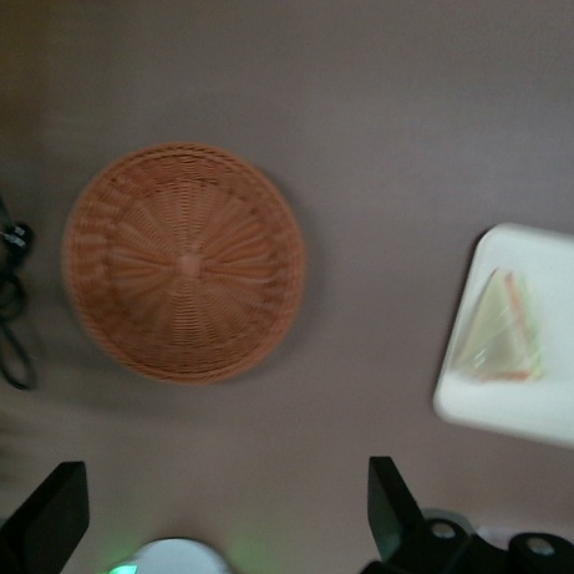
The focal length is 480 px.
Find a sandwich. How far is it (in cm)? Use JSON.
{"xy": [496, 330], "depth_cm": 63.8}
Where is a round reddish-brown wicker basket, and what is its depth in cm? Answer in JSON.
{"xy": [184, 262], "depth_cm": 62.5}
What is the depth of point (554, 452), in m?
0.669
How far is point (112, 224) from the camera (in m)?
0.613
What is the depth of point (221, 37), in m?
0.585
